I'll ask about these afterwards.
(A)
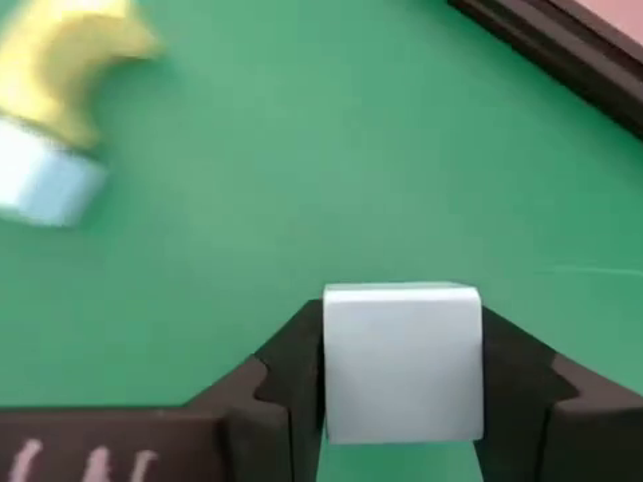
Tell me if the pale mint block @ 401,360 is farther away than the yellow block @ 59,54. no
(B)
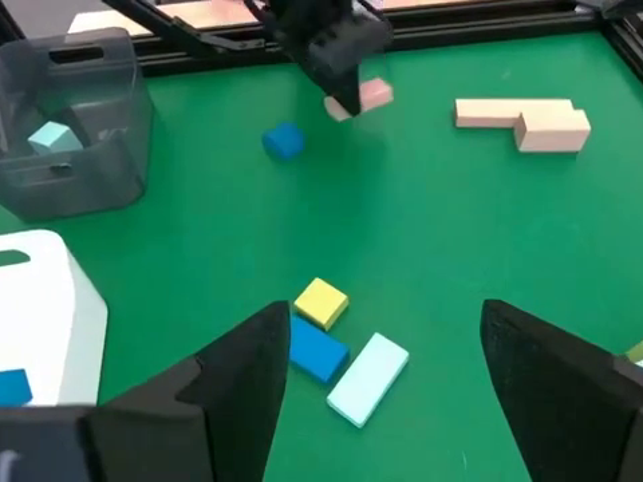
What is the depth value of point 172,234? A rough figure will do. around 40 centimetres
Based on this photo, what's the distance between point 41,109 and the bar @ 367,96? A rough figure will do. around 37 centimetres
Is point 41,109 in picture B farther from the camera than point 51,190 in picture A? yes
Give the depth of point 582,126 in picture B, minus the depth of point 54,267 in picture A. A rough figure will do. 21 centimetres
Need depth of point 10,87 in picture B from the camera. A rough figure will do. around 47 centimetres
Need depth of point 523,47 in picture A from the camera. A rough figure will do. around 18 centimetres
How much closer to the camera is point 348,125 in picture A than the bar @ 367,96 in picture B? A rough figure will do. 25 centimetres
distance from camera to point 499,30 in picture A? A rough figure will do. around 18 centimetres
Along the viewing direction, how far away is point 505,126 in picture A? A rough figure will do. around 17 centimetres
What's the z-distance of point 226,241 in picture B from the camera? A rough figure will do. around 39 centimetres
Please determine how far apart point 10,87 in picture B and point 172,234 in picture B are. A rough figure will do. around 26 centimetres
